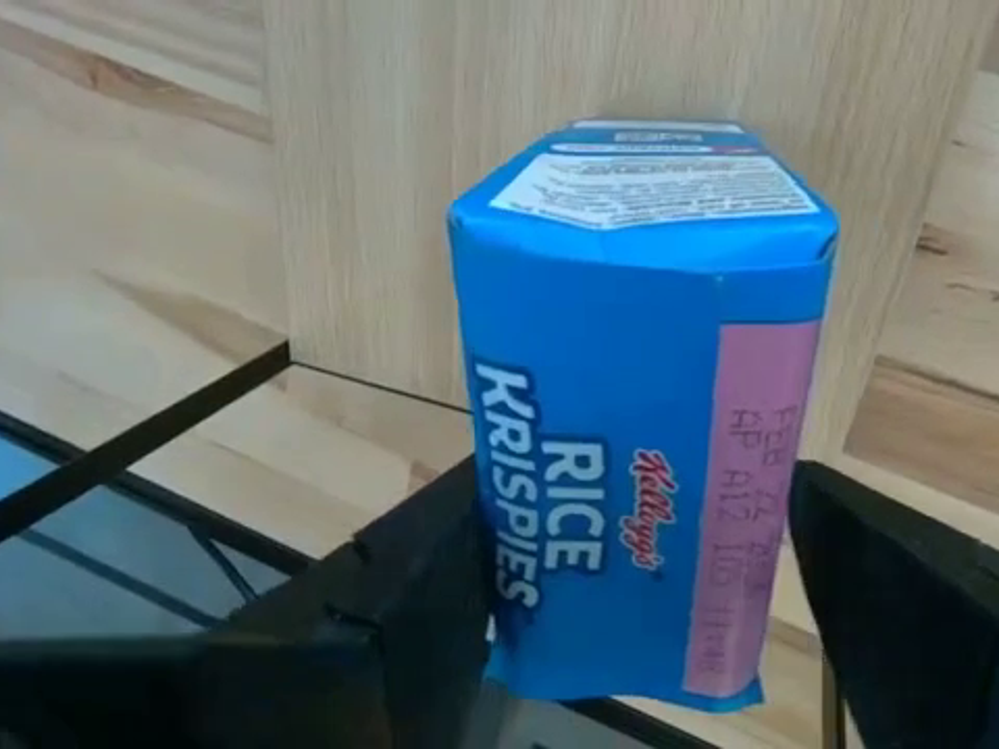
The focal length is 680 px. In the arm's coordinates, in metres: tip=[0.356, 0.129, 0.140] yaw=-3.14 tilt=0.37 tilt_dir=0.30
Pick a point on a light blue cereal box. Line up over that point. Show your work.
Light blue cereal box: pixel (627, 479)
Where the gripper would land: (653, 489)
Offset right in the image ≈ 0.002 m
Offset up in the image ≈ 0.017 m
Image right, in the arm's axes = (cos(yaw), sin(yaw)) = (cos(-3.14), sin(-3.14)) = (-1.000, -0.002)
Image up, in the arm's axes = (-sin(yaw), cos(yaw)) = (0.002, -1.000)
Move = offset right × image right + offset up × image up = 0.002 × (-1.000, -0.002) + 0.017 × (0.002, -1.000) = (-0.002, -0.017) m
Goal = tip + move = (0.356, 0.129) + (-0.002, -0.017) = (0.354, 0.112) m
Length of the move = √((-0.002)² + (-0.017)²) = 0.017 m
Lined up already (within 0.02 m)? 0.017 < 0.02, so yes
